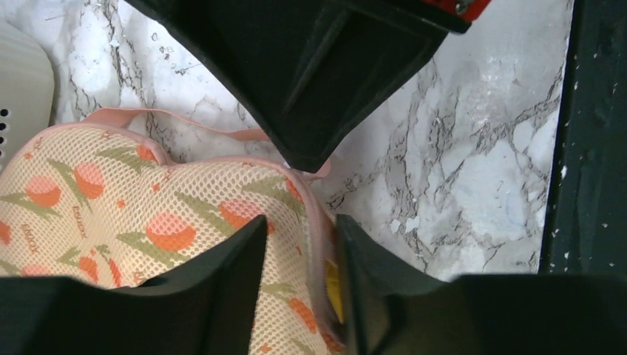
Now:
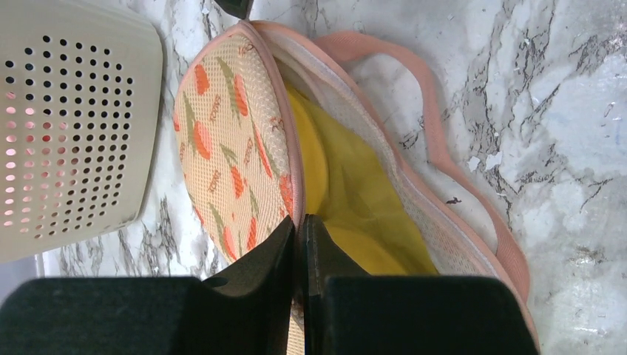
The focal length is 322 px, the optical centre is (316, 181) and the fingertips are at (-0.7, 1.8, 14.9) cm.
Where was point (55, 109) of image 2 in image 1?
out of view
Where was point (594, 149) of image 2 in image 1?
[491, 217]
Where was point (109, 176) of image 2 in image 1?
out of view
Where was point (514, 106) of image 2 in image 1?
[429, 176]
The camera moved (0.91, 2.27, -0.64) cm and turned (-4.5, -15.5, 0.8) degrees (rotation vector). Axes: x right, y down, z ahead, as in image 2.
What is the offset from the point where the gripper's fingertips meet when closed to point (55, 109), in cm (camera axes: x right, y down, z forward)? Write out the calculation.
Same point in image 1: out of view, so can't triangulate
Depth by eye ≈ 24.0 cm
Right of the camera ≈ -19.8 cm
Down from the camera ≈ -5.4 cm
Offset = (right, down, depth) - fingertips = (-19.8, -5.4, 24.0) - (-0.7, 1.8, 14.9) = (-19.1, -7.2, 9.1) cm
Between the fingers? no
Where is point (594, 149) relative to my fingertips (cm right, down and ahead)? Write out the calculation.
Same point in image 1: (491, 217)
Lens distortion: small
With the camera's turn undone = (491, 217) rotated by (4.5, 15.5, -0.8) degrees = (626, 193)
Shift in y = 193 - 149 = 44 px
Pixels from centre = 193 - 181 = 12 px
Depth = (focal length × move down - pixels from centre × move ahead) / shift = (322 × 2.27 - 12 × (-0.64)) / 44 = (730.94 - (-7.68)) / 44 = 738.62 / 44 = 16.8 cm
Right of the camera ≈ 14.8 cm
Down from the camera ≈ -1.7 cm
Offset = (right, down, depth) - fingertips = (14.8, -1.7, 16.8) - (-0.7, 1.8, 14.9) = (15.5, -3.5, 1.9) cm
Between the fingers? no
